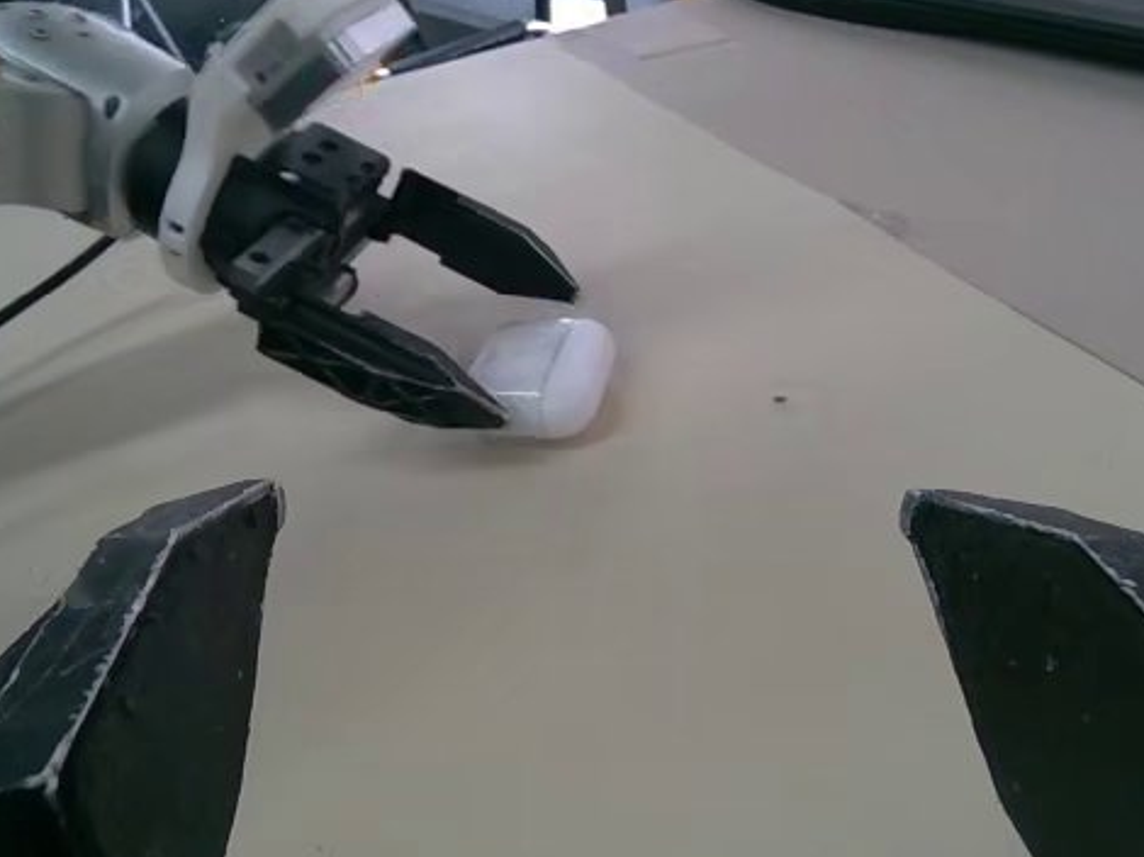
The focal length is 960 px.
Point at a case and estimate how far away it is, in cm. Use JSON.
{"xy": [551, 371], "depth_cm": 28.6}
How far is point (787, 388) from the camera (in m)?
0.295
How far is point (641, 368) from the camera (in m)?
0.315
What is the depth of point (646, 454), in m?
0.280
